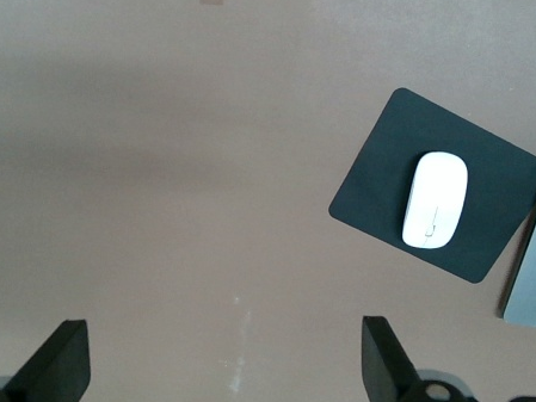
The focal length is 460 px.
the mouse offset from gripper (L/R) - right 8 inches
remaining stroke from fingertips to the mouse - 13 inches
